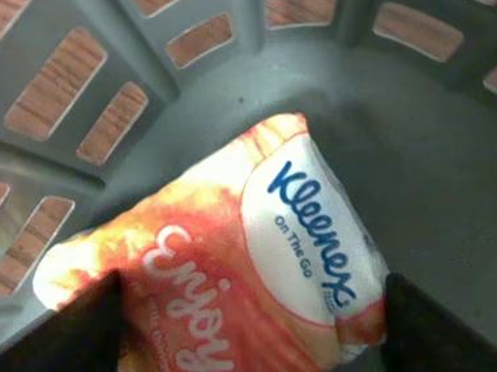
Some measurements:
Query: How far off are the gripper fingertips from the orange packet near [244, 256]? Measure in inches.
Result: 0.5 in in a straight line.
